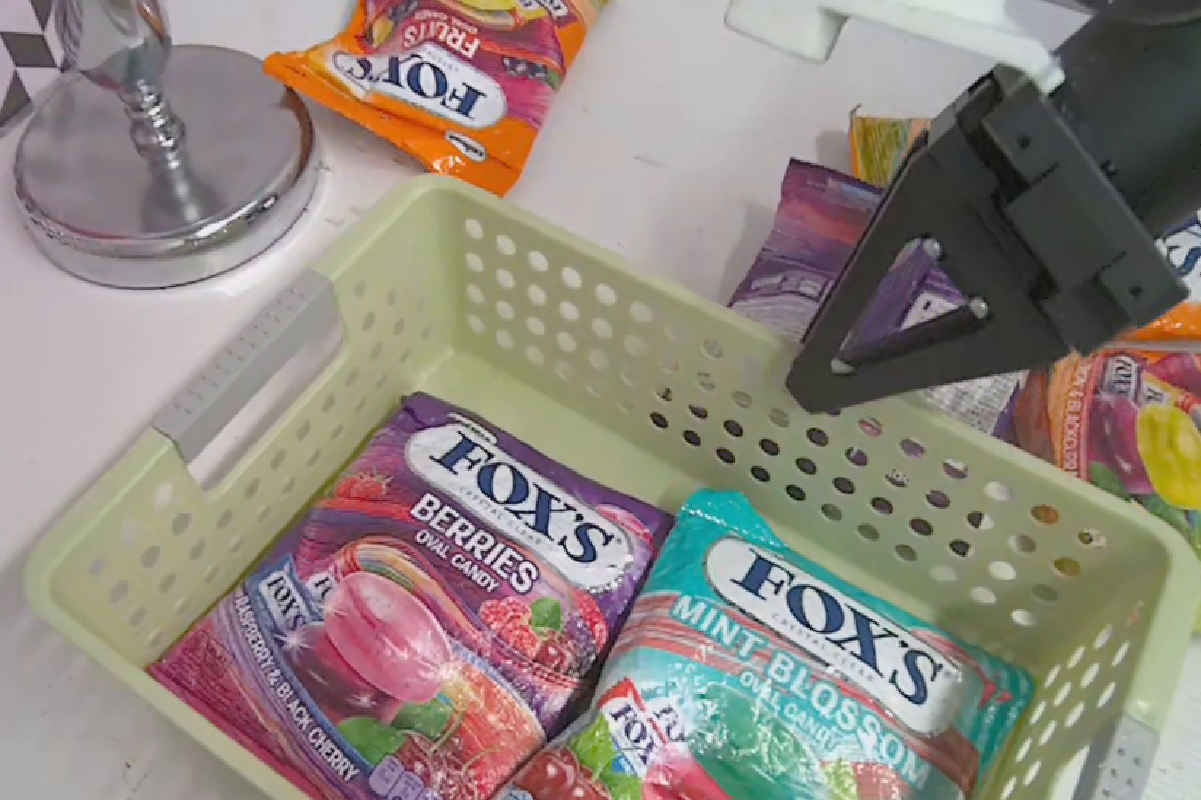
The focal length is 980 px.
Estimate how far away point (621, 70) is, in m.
0.547
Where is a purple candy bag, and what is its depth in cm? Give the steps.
Position in the image: (395, 655)
Endpoints: (300, 785), (544, 456)
Apparent span = sqrt((544 - 300)^2 + (785 - 456)^2) = 410 px
Real span: about 14.8 cm
Distance from the camera = focal length * real span / apparent span = 980 * 14.8 / 410 = 35.4 cm
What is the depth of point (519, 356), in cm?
42.1
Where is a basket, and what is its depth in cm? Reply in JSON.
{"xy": [462, 303], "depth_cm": 41.8}
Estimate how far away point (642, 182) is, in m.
0.497
